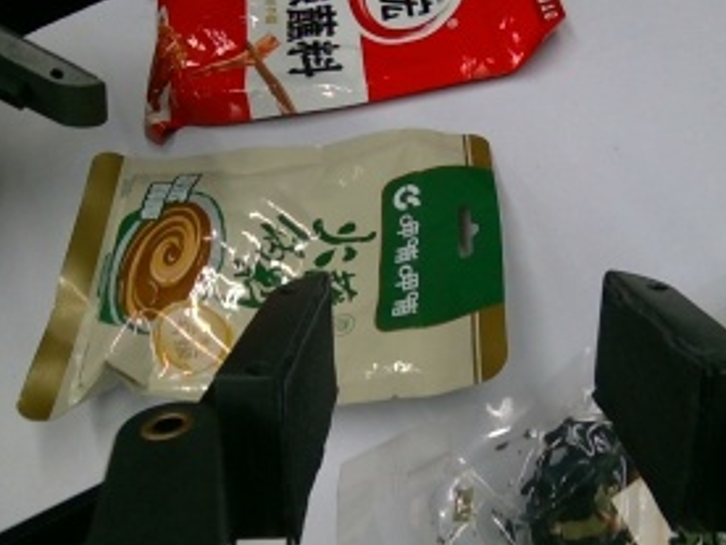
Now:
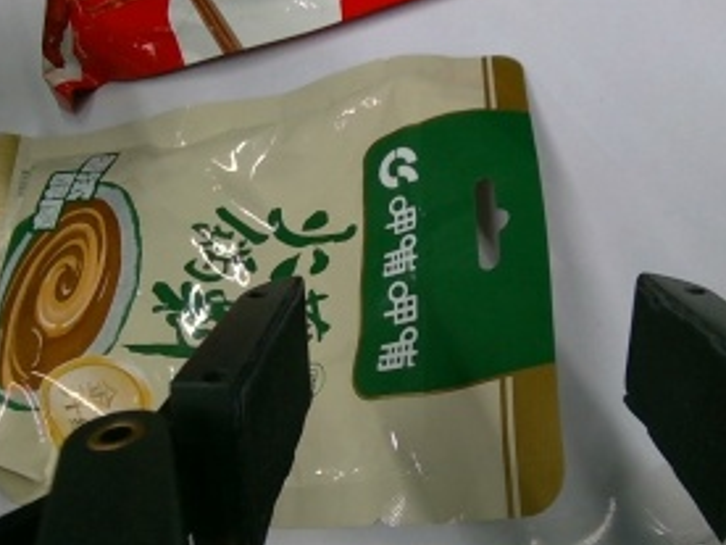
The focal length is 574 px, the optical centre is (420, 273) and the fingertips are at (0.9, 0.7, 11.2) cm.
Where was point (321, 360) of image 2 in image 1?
[351, 313]
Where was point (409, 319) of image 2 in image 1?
[412, 287]
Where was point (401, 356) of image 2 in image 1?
[407, 307]
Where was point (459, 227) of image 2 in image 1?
[446, 234]
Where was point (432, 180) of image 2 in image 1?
[429, 206]
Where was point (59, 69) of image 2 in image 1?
[156, 113]
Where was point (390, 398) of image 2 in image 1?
[400, 331]
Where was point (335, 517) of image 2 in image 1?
[366, 395]
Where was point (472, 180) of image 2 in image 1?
[455, 207]
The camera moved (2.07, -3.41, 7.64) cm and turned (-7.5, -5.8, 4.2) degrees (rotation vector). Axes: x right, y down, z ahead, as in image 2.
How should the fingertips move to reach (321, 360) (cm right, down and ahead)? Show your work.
Match in image 1: (351, 313)
Lens distortion: small
Without the rotation = (351, 313) rotated by (7.5, 5.8, -4.2) degrees = (410, 241)
Parallax in y = 241 - 360 = -119 px
Pixels from centre = 241 - 273 = -32 px
Depth = (focal length × move down - pixels from centre × move ahead) / parallax = (574 × (-3.41) - (-32) × 7.64) / (-119) = (-1957.34 - (-244.48)) / (-119) = -1712.86 / (-119) = 14.4 cm
Right of the camera = (x - centre x) × depth / focal length = (321 - 420) × 14.4 / 574 = -2.5 cm
Down from the camera = (y - centre y) × depth / focal length = (360 - 273) × 14.4 / 574 = 2.2 cm
Offset = (right, down, depth) - fingertips = (-2.5, 2.2, 14.4) - (0.9, 0.7, 11.2) = (-3.4, 1.5, 3.2) cm
Between the fingers? no
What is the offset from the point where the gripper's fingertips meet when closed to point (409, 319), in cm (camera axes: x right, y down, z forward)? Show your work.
Match in image 1: (412, 287)
Lens distortion: small
Without the rotation = (412, 287) rotated by (7.5, 5.8, -4.2) degrees = (469, 210)
Parallax in y = 210 - 319 = -109 px
Pixels from centre = 210 - 273 = -63 px
Depth = (focal length × move down - pixels from centre × move ahead) / parallax = (574 × (-3.41) - (-63) × 7.64) / (-109) = (-1957.34 - (-481.32)) / (-109) = -1476.02 / (-109) = 13.5 cm
Right of the camera = (x - centre x) × depth / focal length = (409 - 420) × 13.5 / 574 = -0.3 cm
Down from the camera = (y - centre y) × depth / focal length = (319 - 273) × 13.5 / 574 = 1.1 cm
Offset = (right, down, depth) - fingertips = (-0.3, 1.1, 13.5) - (0.9, 0.7, 11.2) = (-1.2, 0.4, 2.3) cm
Between the fingers? no
